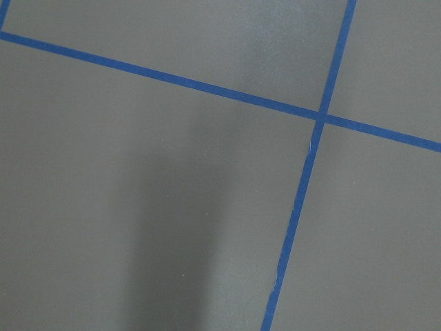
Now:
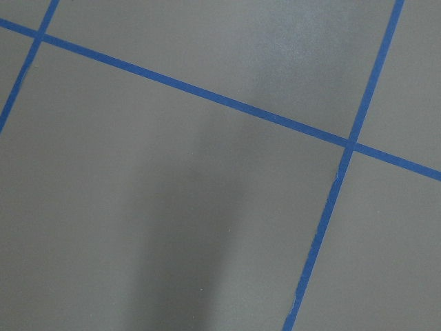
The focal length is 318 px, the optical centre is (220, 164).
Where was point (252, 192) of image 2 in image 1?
[226, 173]
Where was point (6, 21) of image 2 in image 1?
out of view
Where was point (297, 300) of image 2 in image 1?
[279, 276]
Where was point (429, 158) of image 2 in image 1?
[402, 123]
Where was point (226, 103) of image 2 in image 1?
[192, 86]
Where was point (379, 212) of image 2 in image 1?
[355, 182]
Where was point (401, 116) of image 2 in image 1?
[370, 83]
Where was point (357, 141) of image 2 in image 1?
[328, 113]
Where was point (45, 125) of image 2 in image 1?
[14, 125]
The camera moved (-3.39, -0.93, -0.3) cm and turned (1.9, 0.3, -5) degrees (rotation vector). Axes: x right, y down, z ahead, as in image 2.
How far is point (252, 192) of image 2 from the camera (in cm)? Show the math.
Same point in image 1: (226, 173)
Lens distortion: small
Without the rotation = (226, 173) rotated by (-1.9, -0.3, 5) degrees = (223, 184)
Shift in x = 223 - 252 = -29 px
Pixels from centre = 223 - 220 = 3 px
Depth = (focal length · move right - pixels from centre · move ahead) / shift = (318 · (-3.39) - 3 · (-0.3)) / (-29) = (-1078.02 - (-0.9)) / (-29) = -1077.12 / (-29) = 37.1 cm
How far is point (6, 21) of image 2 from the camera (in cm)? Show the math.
Same point in image 1: out of view, so can't triangulate
Estimated depth ≈ 39.7 cm
